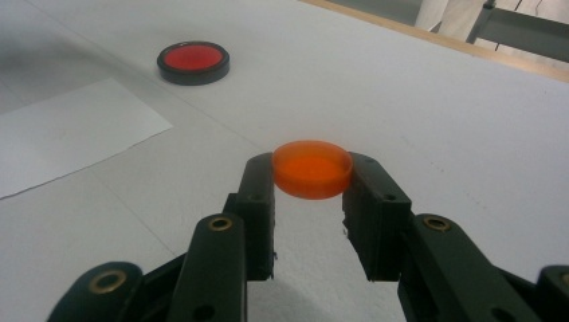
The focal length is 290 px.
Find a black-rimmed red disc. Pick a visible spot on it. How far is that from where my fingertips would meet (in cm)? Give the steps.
Where the fingertips would meet: pixel (307, 177), depth ≈ 11.2 cm
Black-rimmed red disc: pixel (192, 61), depth ≈ 27.8 cm
Ahead = object depth - fingertip depth = 27.8 - 11.2 = 16.6 cm
Right of the fingertips ≈ -9.6 cm
Down from the fingertips ≈ -10.2 cm
Distance = √(ahead² + right² + down²) = √(16.6² + (-9.6)² + (-10.2)²) = 21.7 cm
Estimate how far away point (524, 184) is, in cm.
20.2
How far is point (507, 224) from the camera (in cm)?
17.7
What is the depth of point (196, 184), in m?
0.187
